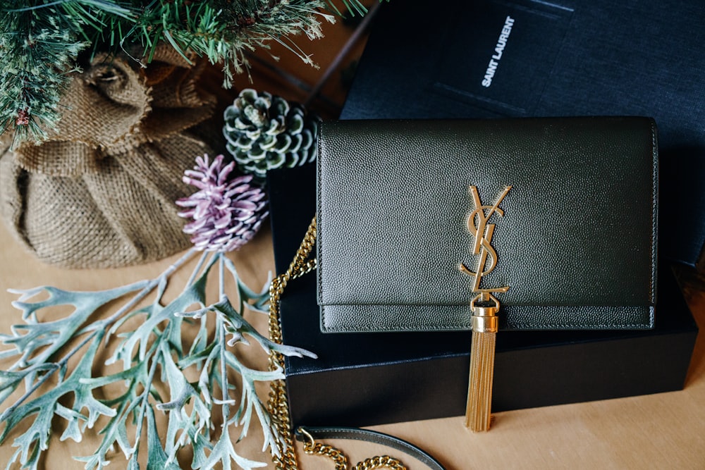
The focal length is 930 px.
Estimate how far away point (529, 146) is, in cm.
58.4
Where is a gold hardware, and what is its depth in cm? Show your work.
Position in the image: (482, 315)
Opposite edges: (476, 188), (480, 429)
Span in pixels = sqrt((480 - 476)^2 + (429 - 188)^2) = 241 px
Physical span ≈ 15.3 cm
Distance from the camera = focal length * physical span / span in pixels = 930 * 15.3 / 241 = 59.0 cm
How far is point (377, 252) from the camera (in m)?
0.589
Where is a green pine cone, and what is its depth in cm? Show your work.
Position in the image: (268, 133)
Opposite edges: (225, 120), (316, 146)
Span in pixels = sqrt((316 - 225)^2 + (146 - 120)^2) = 95 px
Physical span ≈ 7.2 cm
Distance from the camera = focal length * physical span / span in pixels = 930 * 7.2 / 95 = 70.5 cm
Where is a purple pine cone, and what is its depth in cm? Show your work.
Position in the image: (221, 206)
Opposite edges: (204, 155), (235, 249)
Span in pixels = sqrt((235 - 204)^2 + (249 - 155)^2) = 99 px
Physical span ≈ 7.3 cm
Distance from the camera = focal length * physical span / span in pixels = 930 * 7.3 / 99 = 68.6 cm
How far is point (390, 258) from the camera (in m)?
0.589
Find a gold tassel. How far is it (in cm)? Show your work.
Position in the image: (482, 363)
Opposite edges: (475, 431), (486, 293)
Span in pixels = sqrt((486 - 475)^2 + (431 - 293)^2) = 138 px
Physical span ≈ 8.9 cm
Distance from the camera = focal length * physical span / span in pixels = 930 * 8.9 / 138 = 60.0 cm
